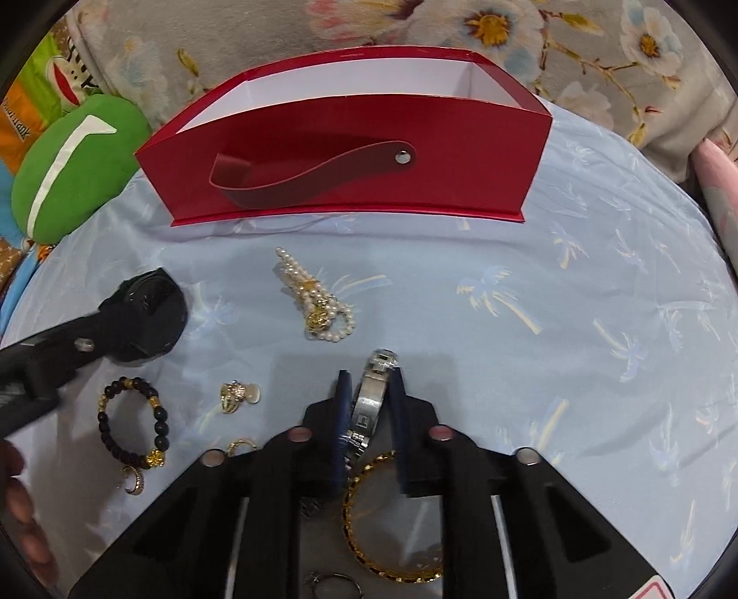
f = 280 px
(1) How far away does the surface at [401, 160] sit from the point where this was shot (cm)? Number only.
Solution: 16.6
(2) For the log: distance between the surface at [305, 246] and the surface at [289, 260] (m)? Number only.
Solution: 0.032
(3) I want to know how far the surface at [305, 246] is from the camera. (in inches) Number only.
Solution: 7.3
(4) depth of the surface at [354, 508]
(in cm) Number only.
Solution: 9.5
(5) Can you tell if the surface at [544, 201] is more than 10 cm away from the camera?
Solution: Yep
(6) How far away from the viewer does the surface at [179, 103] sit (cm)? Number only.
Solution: 33.2
